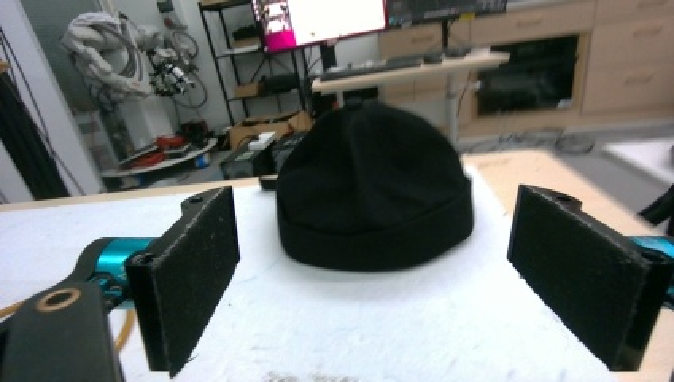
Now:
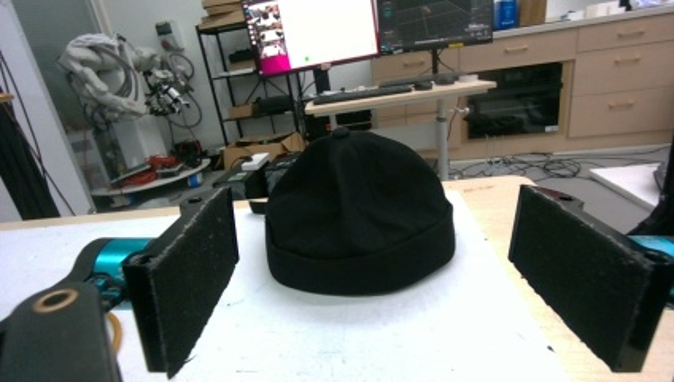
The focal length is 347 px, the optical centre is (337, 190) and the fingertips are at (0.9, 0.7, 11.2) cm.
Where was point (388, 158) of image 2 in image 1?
[403, 130]
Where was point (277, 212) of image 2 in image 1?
[288, 187]
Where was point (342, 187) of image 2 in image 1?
[356, 160]
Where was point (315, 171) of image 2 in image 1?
[327, 145]
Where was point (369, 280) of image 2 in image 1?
[386, 256]
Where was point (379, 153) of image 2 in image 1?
[393, 125]
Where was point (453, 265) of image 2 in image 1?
[473, 239]
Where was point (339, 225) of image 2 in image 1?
[353, 200]
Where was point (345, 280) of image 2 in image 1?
[361, 256]
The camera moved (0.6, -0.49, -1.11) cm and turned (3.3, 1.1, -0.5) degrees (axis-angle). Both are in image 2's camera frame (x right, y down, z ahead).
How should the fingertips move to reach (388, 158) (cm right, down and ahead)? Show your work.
Match in image 1: (403, 130)
Lens distortion: small
Without the rotation = (403, 130) rotated by (-3.3, -1.1, 0.5) degrees = (396, 151)
Parallax in x = 396 − 388 = 8 px, too small to triangulate
Depth ≈ 30.6 cm
Right of the camera = (x − centre x) × depth / focal length = (388 − 337) × 30.6 / 347 = 4.5 cm
Down from the camera = (y − centre y) × depth / focal length = (158 − 190) × 30.6 / 347 = -2.8 cm
From the fingertips = (right, down, depth) − fingertips = (4.5, -2.8, 30.6) − (0.9, 0.7, 11.2) = (3.6, -3.5, 19.4) cm
Is that point where the fingertips would close? no
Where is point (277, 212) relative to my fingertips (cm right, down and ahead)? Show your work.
Match in image 1: (288, 187)
Lens distortion: small
Without the rotation = (288, 187) rotated by (-3.3, -1.1, 0.5) degrees = (281, 207)
Parallax in y = 207 − 212 = -5 px, too small to triangulate
Depth ≈ 32.1 cm
Right of the camera = (x − centre x) × depth / focal length = (277 − 337) × 32.1 / 347 = -5.6 cm
Down from the camera = (y − centre y) × depth / focal length = (212 − 190) × 32.1 / 347 = 2.0 cm
From the fingertips = (right, down, depth) − fingertips = (-5.6, 2.0, 32.1) − (0.9, 0.7, 11.2) = (-6.5, 1.3, 20.9) cm
Is that point where the fingertips would close? no
